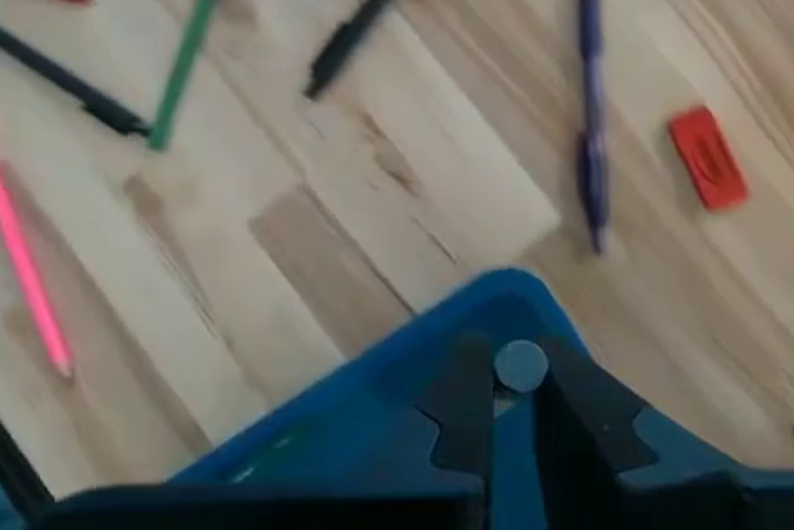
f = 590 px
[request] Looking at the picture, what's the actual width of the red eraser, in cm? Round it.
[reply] 2 cm.
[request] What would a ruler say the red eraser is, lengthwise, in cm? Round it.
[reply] 5 cm.
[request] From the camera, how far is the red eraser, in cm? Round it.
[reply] 28 cm.
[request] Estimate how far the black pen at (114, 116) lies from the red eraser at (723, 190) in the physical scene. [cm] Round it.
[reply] 32 cm.
